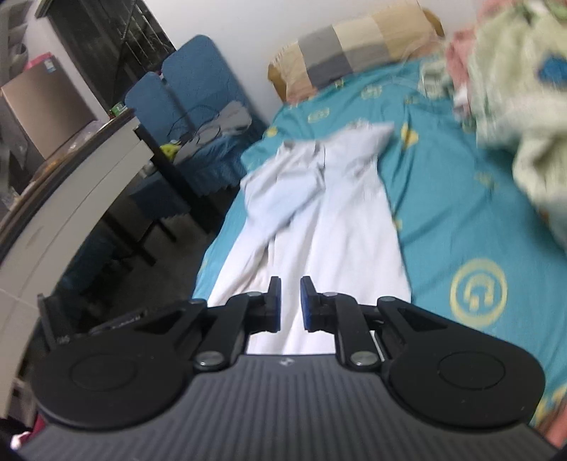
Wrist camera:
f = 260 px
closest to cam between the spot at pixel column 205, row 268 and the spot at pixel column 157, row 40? spot at pixel column 205, row 268
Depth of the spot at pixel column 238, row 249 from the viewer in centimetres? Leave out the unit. 46.1
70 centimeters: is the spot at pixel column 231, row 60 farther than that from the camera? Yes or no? Yes
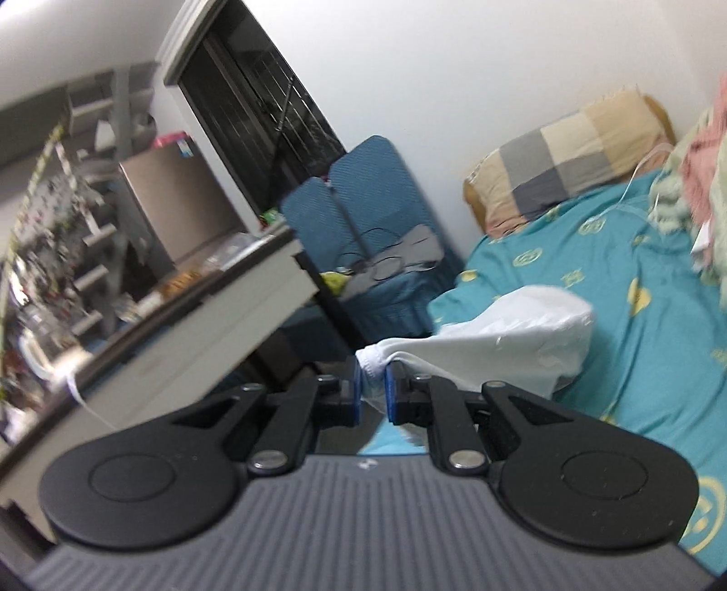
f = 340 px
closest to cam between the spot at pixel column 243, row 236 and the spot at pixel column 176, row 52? spot at pixel column 243, row 236
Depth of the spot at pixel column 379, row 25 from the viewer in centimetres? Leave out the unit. 110.7
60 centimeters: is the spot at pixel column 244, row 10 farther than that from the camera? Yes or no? Yes
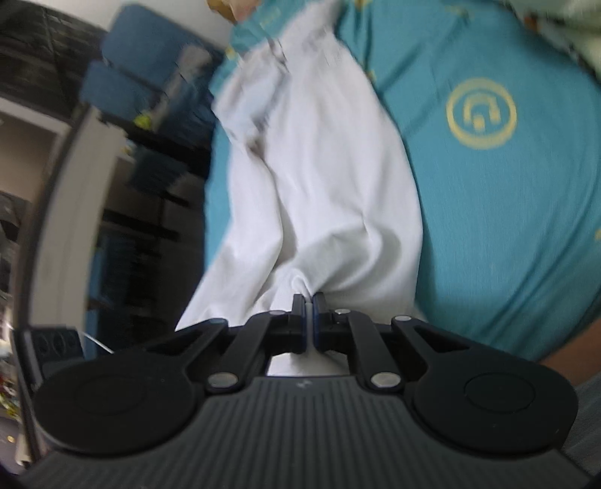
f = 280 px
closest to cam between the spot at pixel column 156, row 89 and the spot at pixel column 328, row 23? spot at pixel column 328, row 23
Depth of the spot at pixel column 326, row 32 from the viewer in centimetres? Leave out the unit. 34.4
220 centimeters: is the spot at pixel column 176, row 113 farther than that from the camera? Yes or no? No
